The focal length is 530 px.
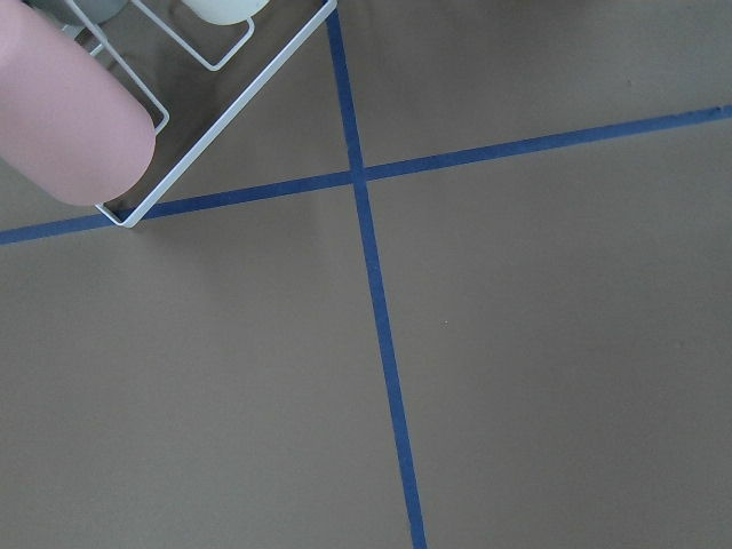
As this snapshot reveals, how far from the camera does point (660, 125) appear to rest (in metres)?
0.384

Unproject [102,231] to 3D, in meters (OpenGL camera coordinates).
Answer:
(-0.192, 0.033, -0.386)

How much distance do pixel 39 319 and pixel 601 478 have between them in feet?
1.372

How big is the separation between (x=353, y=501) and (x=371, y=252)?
0.178 m

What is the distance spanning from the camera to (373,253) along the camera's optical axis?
15.10 inches

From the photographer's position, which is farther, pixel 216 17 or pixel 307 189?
pixel 307 189

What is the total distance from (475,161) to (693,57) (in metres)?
0.177

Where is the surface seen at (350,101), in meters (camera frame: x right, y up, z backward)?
(-0.012, 0.128, -0.387)

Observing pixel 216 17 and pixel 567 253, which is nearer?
pixel 216 17

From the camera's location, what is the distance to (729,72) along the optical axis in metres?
0.384

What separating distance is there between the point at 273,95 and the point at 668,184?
0.292m

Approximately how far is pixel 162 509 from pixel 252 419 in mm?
90

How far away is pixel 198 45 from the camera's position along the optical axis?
386 millimetres

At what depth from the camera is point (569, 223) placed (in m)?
0.382

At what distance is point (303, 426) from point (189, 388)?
0.086m

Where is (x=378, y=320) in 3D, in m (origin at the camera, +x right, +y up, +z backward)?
(0.008, -0.031, -0.382)

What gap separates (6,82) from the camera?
23.5 centimetres

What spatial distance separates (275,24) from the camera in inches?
15.26

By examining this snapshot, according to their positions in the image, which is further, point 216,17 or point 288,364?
point 288,364

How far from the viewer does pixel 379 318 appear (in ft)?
1.253

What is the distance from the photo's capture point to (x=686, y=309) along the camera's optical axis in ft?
1.244
